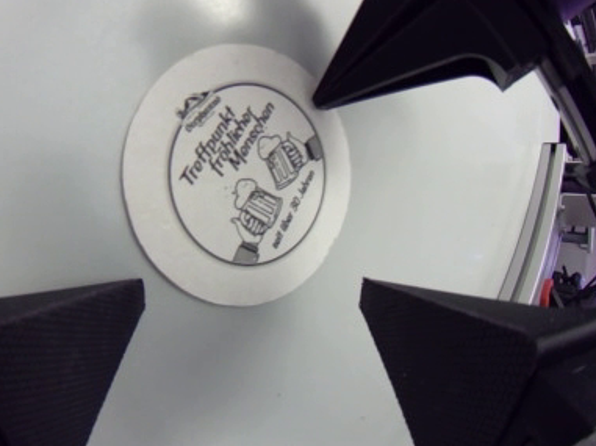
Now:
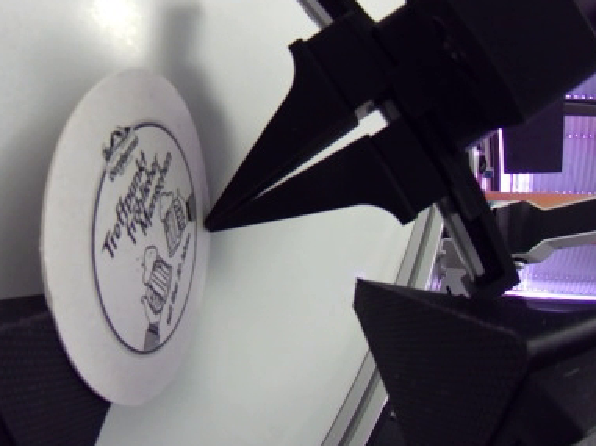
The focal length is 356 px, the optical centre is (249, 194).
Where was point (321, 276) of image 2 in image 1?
[459, 214]
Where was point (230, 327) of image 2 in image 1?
[386, 248]
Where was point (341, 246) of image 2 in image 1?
[474, 188]
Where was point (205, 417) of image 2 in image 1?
[359, 338]
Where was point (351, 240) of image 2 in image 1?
[482, 184]
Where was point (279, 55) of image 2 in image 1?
hidden
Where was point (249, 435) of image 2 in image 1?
hidden
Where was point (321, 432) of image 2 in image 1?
hidden
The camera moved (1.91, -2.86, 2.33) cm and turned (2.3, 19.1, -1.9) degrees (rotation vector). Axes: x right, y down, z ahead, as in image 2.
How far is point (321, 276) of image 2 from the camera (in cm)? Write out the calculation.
Match in image 1: (459, 214)
Lens distortion: too large to triangulate
Depth: about 23.7 cm
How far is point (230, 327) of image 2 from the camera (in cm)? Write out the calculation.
Match in image 1: (386, 248)
Lens distortion: too large to triangulate
Depth: about 17.0 cm
